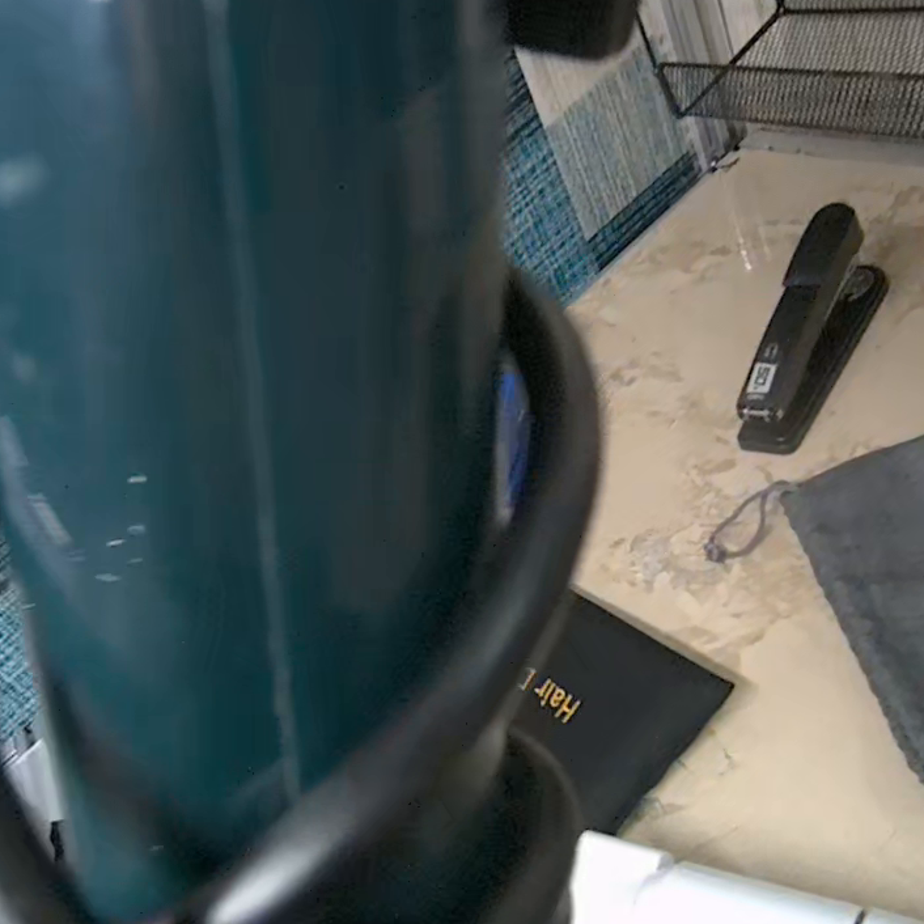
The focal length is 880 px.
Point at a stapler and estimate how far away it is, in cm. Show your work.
Pixel: (831, 299)
Endpoints: (751, 449), (860, 230)
Size in pixels = √((860 - 751)² + (449 - 230)²) = 245 px
True size ≈ 15.1 cm
Distance from the camera = focal length × true size / size in pixels = 880 × 15.1 / 245 = 54.2 cm
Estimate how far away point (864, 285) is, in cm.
58.7
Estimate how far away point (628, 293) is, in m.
0.73
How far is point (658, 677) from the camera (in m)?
0.47
